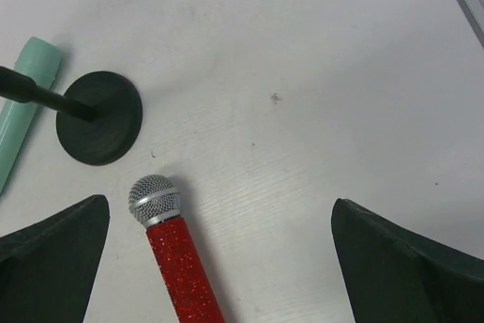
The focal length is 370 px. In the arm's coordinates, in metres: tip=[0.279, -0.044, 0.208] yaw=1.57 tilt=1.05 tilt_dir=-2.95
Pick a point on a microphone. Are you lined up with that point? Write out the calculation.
Microphone: pixel (155, 200)
Going straight down, the gripper lands at: (294, 209)
Error right in the image ~ -0.120 m
Error up in the image ~ 0.009 m
Image right, in the arm's axes = (cos(yaw), sin(yaw)) = (cos(1.57), sin(1.57)) = (0.001, 1.000)
Image up, in the arm's axes = (-sin(yaw), cos(yaw)) = (-1.000, 0.001)
Move = error right * image right + error up * image up = -0.120 * (0.001, 1.000) + 0.009 * (-1.000, 0.001) = (-0.009, -0.120) m
New position = tip + move = (0.279, -0.044) + (-0.009, -0.120) = (0.270, -0.164) m
Distance to move = sqrt((-0.009)**2 + (-0.120)**2) = 0.120 m
Lined up (within 0.02 m)? 0.120 >= 0.02, so no
